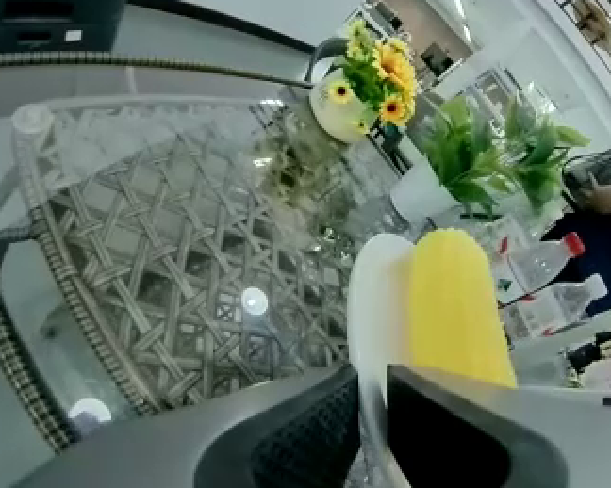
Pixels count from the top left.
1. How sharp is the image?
Somewhat soft and blurry.
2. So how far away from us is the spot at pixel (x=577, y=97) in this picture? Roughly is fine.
approximately 2541 mm
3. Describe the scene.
A gripper is at a glass-topped table with a woven pattern beneath the glass. A white plate with a yellow, ridged object is at the gripper, with potted plants and clear plastic bottles nearby. A bright indoor space is visible in the background.
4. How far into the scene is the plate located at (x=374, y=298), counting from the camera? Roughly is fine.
approximately 123 mm
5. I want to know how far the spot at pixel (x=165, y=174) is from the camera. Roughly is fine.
approximately 241 mm
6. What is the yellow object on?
The yellow object is on a white plate.
